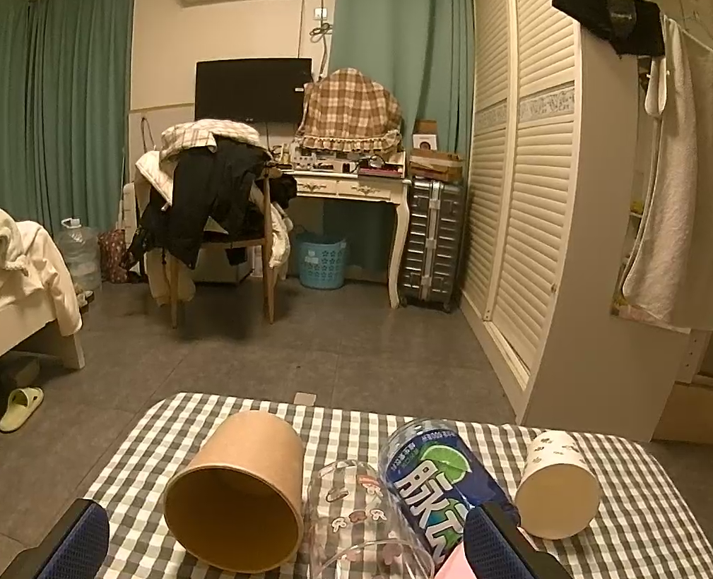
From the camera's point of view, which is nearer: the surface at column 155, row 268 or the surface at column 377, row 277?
the surface at column 155, row 268
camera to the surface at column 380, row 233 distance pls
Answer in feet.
8.8ft
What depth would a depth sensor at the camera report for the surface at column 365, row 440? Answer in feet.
1.3ft
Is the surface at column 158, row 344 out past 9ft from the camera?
no
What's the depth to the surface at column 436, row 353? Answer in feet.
6.3ft
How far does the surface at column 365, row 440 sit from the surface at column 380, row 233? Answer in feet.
7.7ft
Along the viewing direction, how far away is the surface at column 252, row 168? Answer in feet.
5.2ft
